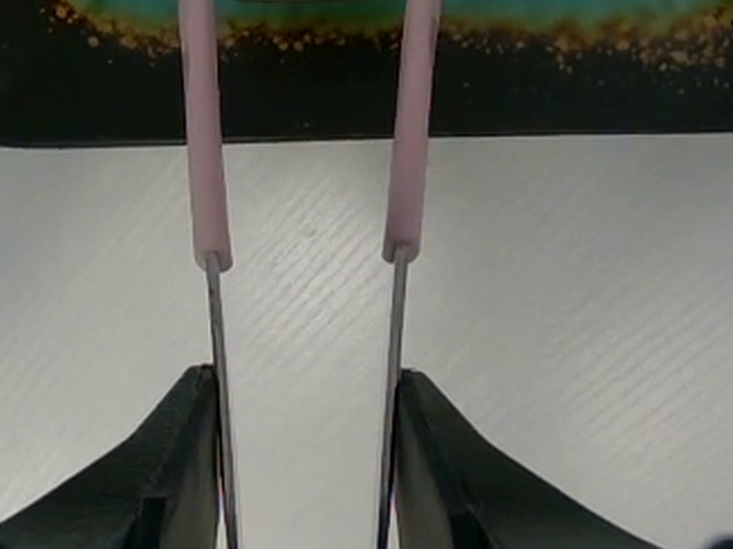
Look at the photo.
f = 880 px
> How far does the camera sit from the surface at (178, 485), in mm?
94
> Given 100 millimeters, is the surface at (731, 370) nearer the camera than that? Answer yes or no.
No.
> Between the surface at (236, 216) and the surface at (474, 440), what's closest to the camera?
surface at (474, 440)
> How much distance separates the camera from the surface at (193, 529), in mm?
86
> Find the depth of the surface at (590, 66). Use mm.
201
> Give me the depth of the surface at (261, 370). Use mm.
258
